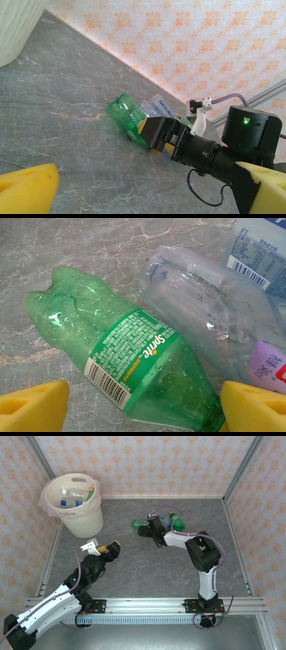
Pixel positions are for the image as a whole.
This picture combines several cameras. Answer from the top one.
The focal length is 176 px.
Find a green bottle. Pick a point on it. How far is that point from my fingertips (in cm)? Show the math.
Where the fingertips would meet: pixel (143, 172), depth ≈ 9.4 cm
Green bottle: pixel (125, 111), depth ≈ 37.3 cm
Ahead = object depth - fingertip depth = 37.3 - 9.4 = 27.9 cm
Right of the fingertips ≈ -3.4 cm
Down from the fingertips ≈ -2.6 cm
Total distance = √(ahead² + right² + down²) = √(27.9² + (-3.4)² + (-2.6)²) = 28.2 cm
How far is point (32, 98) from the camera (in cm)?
29.9
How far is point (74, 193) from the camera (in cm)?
26.1
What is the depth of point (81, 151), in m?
0.307
